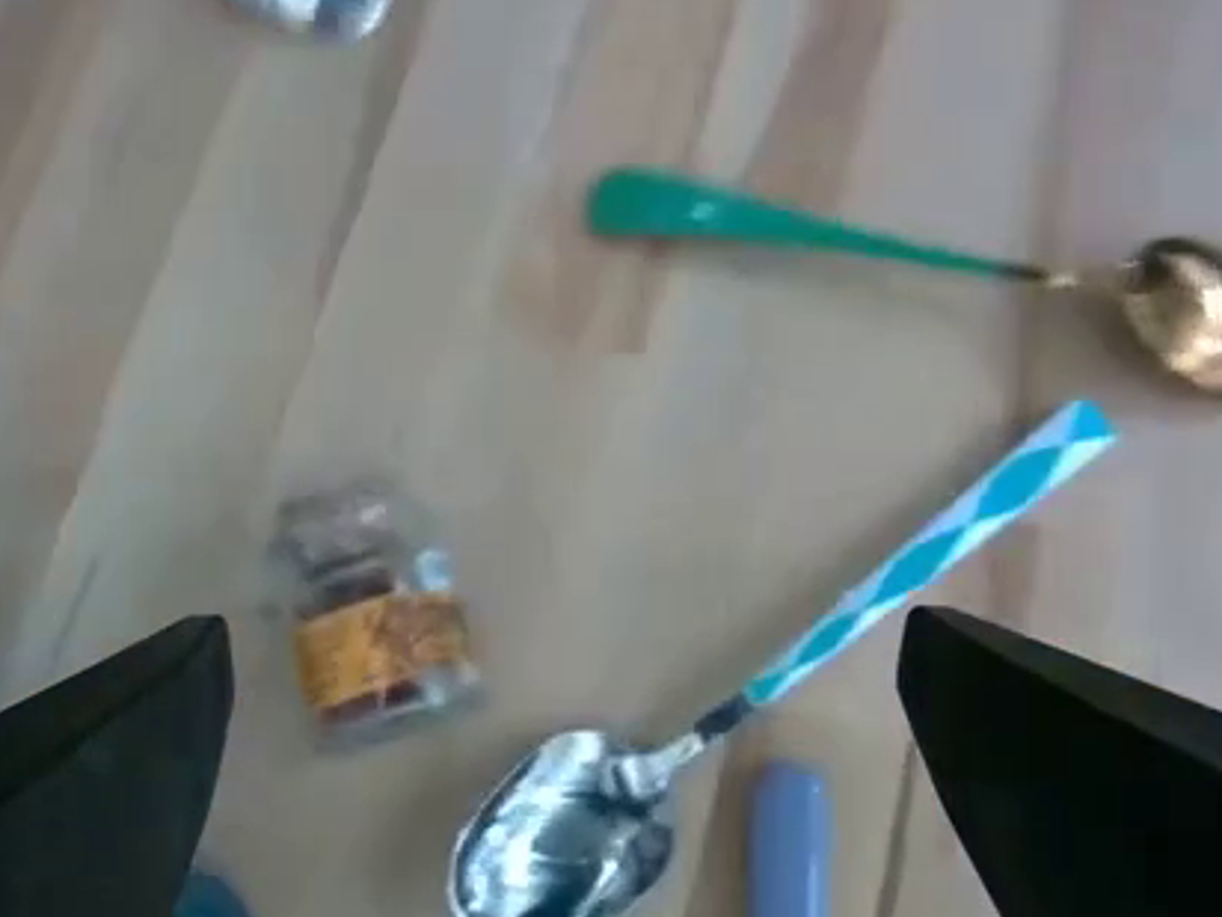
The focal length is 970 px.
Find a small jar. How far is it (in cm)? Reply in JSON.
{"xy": [381, 645], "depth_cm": 22.8}
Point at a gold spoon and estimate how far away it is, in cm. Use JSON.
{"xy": [1199, 304], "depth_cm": 24.8}
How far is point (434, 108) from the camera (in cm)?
27.5
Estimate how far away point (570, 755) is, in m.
0.23
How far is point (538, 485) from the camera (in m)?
0.25
